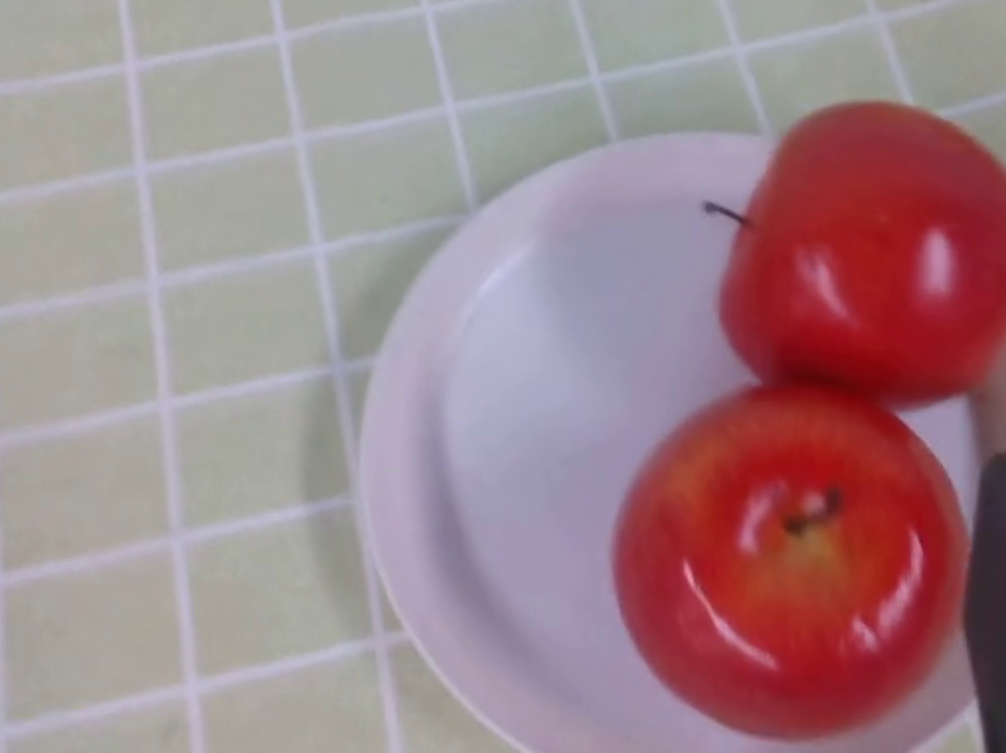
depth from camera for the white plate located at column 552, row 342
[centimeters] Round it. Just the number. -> 35
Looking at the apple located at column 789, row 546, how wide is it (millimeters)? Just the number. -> 76
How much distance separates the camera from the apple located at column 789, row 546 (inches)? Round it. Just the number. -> 10
